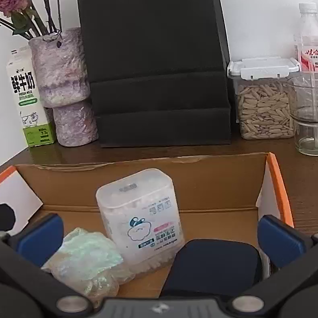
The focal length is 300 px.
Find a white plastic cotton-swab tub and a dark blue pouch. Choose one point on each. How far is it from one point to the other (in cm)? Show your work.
White plastic cotton-swab tub: at (141, 213), depth ≈ 23.3 cm
Dark blue pouch: at (213, 266), depth ≈ 21.4 cm
Difference across the image ≈ 6.8 cm
Depth difference = 23.3 - 21.4 = 1.9 cm
Distance = √(difference across the image² + depth difference²) = √(6.8² + 1.9²) = 7.1 cm
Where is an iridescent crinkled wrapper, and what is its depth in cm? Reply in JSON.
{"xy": [85, 258], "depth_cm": 21.2}
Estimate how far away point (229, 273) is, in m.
0.204
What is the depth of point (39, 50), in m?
0.526
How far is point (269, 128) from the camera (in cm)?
47.3
